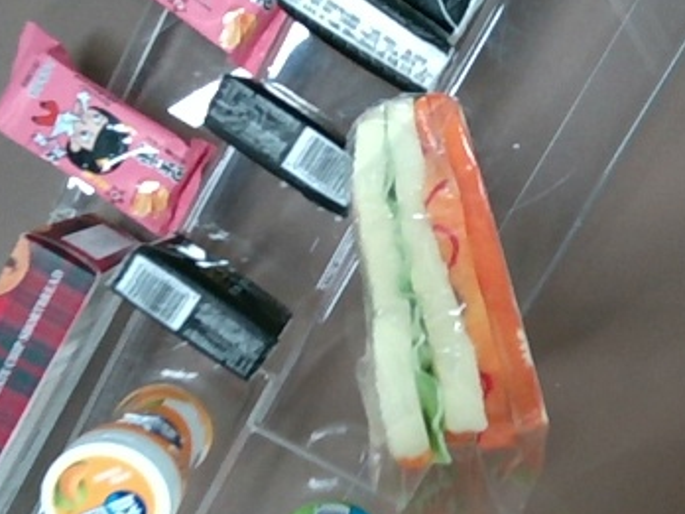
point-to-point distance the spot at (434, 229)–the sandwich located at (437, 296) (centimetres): 3
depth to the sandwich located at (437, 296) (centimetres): 25
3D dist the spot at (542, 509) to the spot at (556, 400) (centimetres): 8
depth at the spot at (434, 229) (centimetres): 26
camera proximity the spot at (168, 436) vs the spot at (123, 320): spot at (168, 436)
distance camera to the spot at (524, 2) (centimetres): 44
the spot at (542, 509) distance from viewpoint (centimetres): 49
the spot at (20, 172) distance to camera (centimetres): 49
